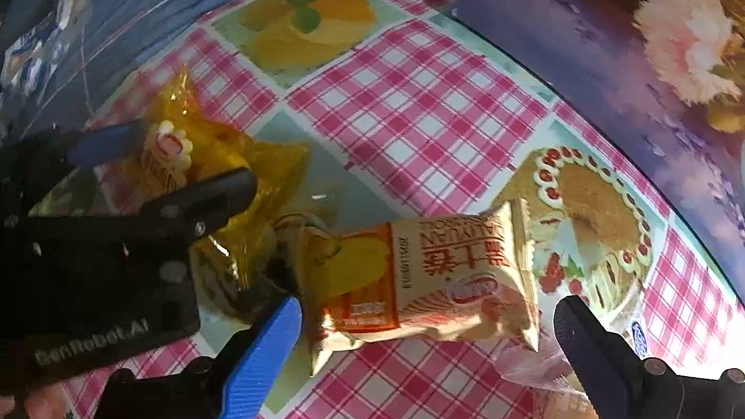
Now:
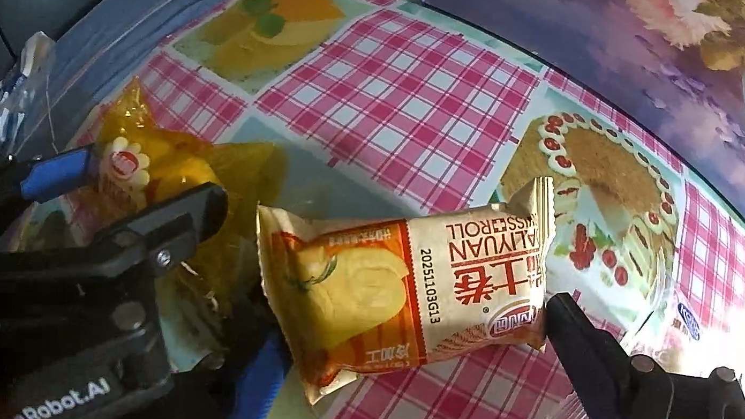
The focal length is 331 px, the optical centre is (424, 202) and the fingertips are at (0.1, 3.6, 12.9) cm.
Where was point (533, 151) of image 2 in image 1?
[527, 180]
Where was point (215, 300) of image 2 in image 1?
[236, 270]
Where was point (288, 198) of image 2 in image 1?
[307, 192]
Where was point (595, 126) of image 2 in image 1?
[591, 163]
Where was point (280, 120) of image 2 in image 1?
[307, 119]
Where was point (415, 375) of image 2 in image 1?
[390, 356]
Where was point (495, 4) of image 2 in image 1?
[519, 33]
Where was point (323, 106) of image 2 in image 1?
[347, 112]
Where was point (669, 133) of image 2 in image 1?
[662, 178]
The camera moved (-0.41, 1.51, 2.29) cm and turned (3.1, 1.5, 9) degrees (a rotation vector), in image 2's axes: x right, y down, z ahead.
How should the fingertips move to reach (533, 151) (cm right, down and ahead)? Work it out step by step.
Same point in image 1: (527, 180)
Lens distortion: small
Without the rotation = (527, 180) rotated by (-3.1, -1.5, -9) degrees = (514, 183)
Shift in y = 183 - 151 = 32 px
Pixels from centre = 183 - 202 = -19 px
Depth = (focal length * move down - pixels from centre * move ahead) / shift = (331 * 1.51 - (-19) * 2.29) / 32 = (499.81 - (-43.51)) / 32 = 543.32 / 32 = 17.0 cm
Right of the camera ~ 5.9 cm
Down from the camera ~ -2.7 cm
From the fingertips = (right, down, depth) - fingertips = (5.9, -2.7, 17.0) - (0.1, 3.6, 12.9) = (5.8, -6.3, 4.1) cm
Between the fingers? no
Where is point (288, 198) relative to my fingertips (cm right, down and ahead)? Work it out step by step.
Same point in image 1: (307, 192)
Lens distortion: small
Without the rotation = (307, 192) rotated by (-3.1, -1.5, -9) degrees = (298, 229)
Shift in y = 229 - 198 = 31 px
Pixels from centre = 229 - 202 = 27 px
Depth = (focal length * move down - pixels from centre * move ahead) / shift = (331 * 1.51 - 27 * 2.29) / 31 = (499.81 - 61.83) / 31 = 437.98 / 31 = 14.1 cm
Right of the camera ~ -6.2 cm
Down from the camera ~ -0.2 cm
From the fingertips = (right, down, depth) - fingertips = (-6.2, -0.2, 14.1) - (0.1, 3.6, 12.9) = (-6.3, -3.8, 1.2) cm
Between the fingers? no
